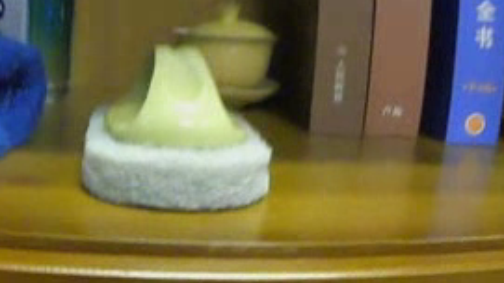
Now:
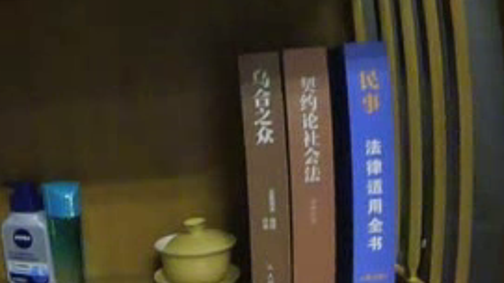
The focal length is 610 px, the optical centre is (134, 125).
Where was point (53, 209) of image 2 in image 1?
out of view
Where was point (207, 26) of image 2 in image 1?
out of view
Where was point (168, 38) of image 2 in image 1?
out of view
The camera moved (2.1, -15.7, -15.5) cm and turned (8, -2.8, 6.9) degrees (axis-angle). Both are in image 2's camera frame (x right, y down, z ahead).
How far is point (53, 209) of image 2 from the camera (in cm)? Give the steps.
Same point in image 1: out of view, so can't triangulate
Depth ≈ 58.7 cm
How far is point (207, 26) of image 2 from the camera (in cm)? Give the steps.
Same point in image 1: out of view, so can't triangulate
Depth ≈ 65.7 cm
